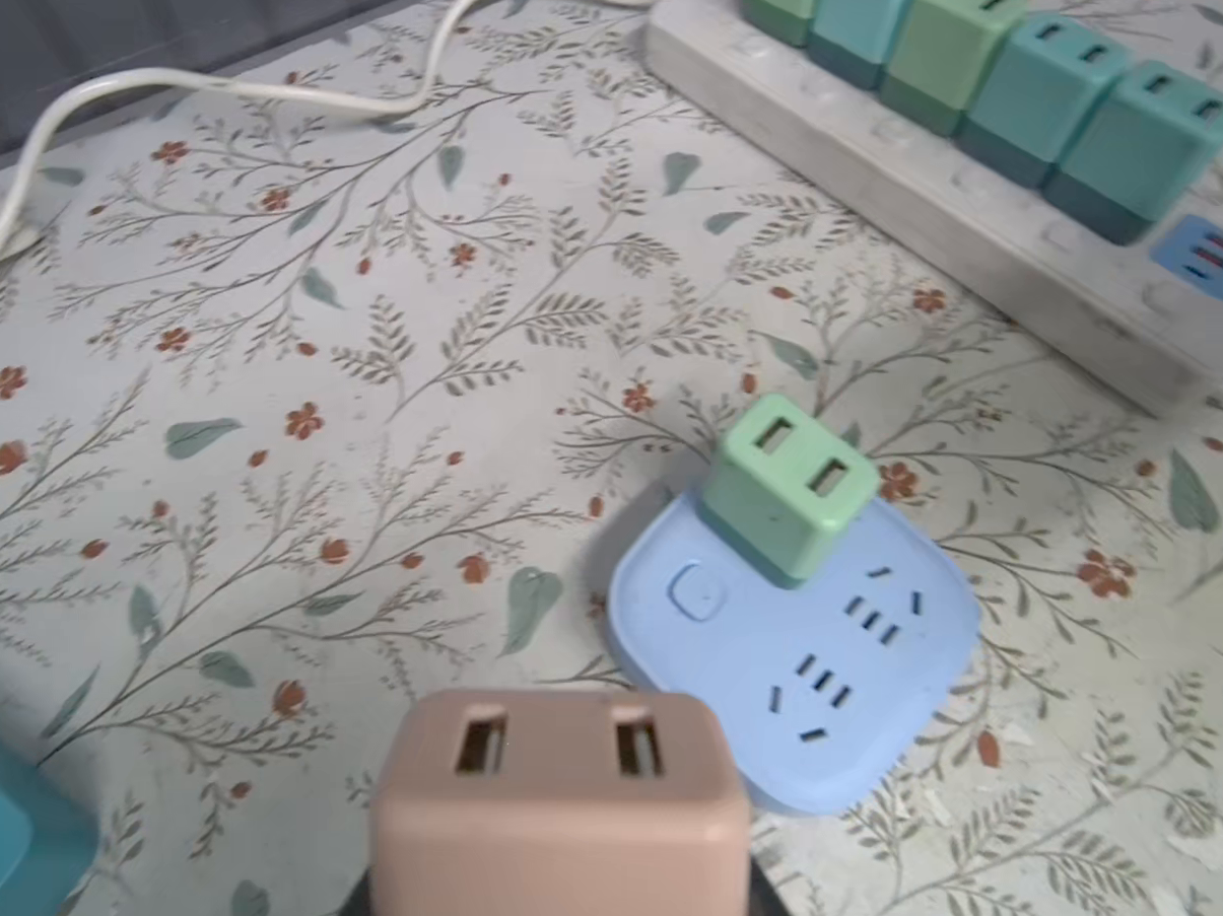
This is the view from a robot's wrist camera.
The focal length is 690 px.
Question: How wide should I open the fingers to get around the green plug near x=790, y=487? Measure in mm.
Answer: Looks like 39 millimetres.

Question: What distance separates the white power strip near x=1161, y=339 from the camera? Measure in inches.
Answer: Estimated at 10.0 inches.

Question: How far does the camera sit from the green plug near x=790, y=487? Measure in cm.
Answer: Close to 18.5 centimetres.

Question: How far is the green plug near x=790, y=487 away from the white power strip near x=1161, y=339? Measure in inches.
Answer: They're about 7.2 inches apart.

